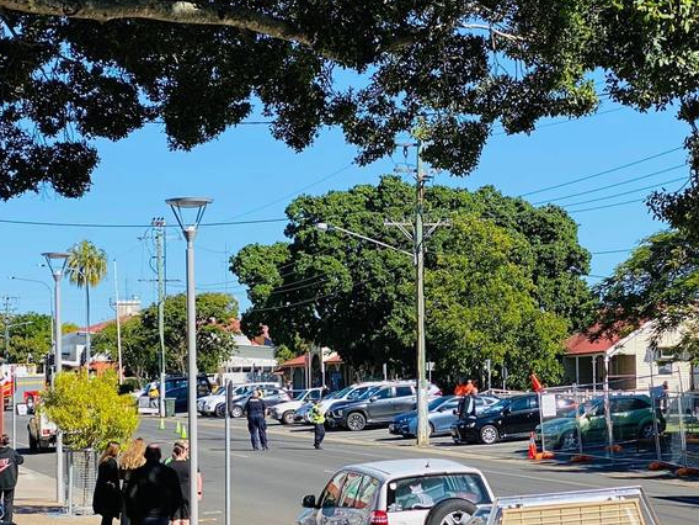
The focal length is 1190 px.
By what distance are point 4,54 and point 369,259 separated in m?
51.6

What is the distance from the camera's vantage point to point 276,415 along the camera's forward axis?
57.9m

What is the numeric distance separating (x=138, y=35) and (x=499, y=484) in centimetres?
1587

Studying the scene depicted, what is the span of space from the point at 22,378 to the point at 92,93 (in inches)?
1802

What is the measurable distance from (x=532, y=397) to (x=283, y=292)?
3011cm

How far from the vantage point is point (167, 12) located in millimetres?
9020

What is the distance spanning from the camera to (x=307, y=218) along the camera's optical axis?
2601 inches

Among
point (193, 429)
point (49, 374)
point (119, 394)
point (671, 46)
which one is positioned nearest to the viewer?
point (671, 46)

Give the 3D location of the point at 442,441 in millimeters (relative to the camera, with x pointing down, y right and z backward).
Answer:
(6163, 3198, -40955)

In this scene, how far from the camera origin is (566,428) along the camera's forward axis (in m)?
32.7

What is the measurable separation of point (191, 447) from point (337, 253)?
50009 mm

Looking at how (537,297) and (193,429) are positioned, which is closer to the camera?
(193,429)

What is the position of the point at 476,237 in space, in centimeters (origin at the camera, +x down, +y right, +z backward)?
(-113, 571, -5338)

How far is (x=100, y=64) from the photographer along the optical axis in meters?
11.1

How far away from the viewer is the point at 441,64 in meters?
11.1

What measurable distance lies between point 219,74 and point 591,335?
35547 millimetres

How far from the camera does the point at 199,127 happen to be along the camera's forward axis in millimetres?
10917

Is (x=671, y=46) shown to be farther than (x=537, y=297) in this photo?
No

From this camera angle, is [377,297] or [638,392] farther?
[377,297]

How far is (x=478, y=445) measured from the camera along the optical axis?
37.9 metres

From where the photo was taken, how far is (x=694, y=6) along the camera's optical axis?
27.2 ft

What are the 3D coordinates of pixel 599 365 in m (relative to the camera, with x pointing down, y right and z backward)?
(5.89, 14.36, -68.24)

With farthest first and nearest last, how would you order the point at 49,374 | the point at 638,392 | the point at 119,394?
the point at 638,392, the point at 49,374, the point at 119,394
